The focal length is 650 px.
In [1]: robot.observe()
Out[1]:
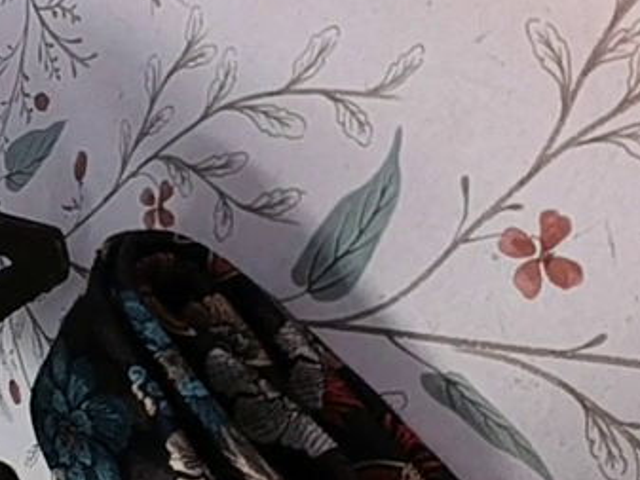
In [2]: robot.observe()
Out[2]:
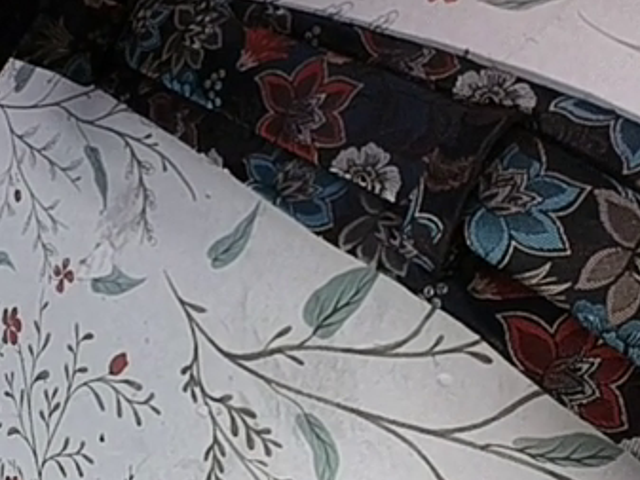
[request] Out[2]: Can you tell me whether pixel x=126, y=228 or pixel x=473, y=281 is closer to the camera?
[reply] Pixel x=473, y=281.
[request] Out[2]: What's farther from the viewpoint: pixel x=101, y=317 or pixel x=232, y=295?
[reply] Pixel x=101, y=317.
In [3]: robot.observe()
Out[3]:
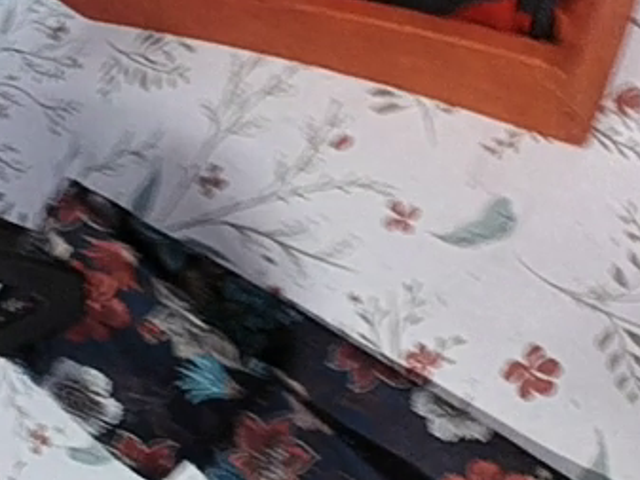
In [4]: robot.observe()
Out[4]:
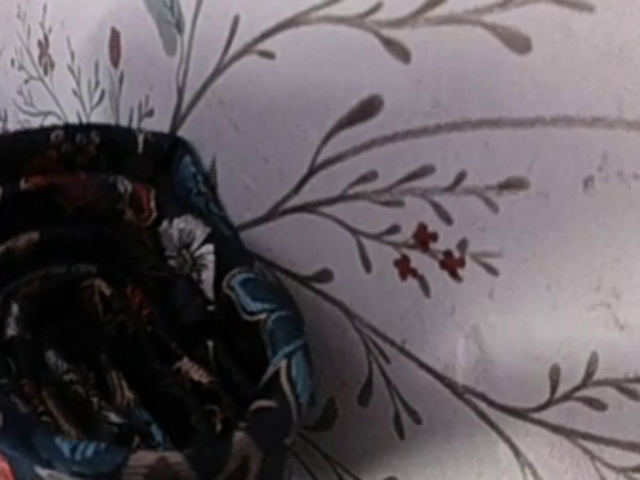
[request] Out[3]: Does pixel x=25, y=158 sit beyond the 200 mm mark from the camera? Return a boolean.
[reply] True
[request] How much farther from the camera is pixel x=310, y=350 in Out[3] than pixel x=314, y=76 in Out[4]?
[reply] 118 mm.
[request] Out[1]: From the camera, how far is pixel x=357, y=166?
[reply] 121 mm.
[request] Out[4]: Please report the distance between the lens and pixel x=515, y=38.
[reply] 71 mm.
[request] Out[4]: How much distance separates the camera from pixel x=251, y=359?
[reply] 105 mm.
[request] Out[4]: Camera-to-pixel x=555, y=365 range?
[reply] 77 mm.
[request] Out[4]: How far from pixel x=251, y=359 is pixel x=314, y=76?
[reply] 46 mm.
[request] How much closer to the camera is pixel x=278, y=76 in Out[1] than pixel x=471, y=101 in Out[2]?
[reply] 28 mm.
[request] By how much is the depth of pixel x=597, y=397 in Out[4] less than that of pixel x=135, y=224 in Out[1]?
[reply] 77 mm.
